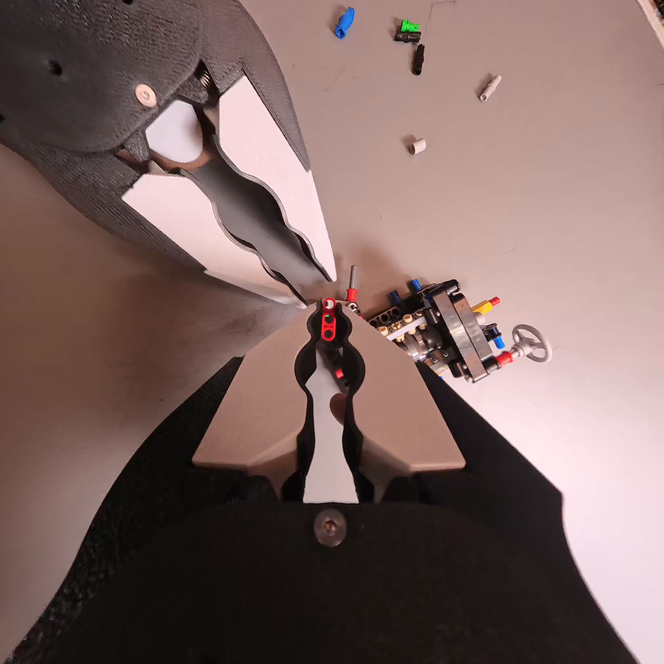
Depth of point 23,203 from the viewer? 0.184 meters
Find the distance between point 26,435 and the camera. 0.192 meters
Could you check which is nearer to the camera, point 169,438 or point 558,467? point 169,438
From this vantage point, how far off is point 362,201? 0.190 meters
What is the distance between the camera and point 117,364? 0.192 meters
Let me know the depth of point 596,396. 0.201 meters
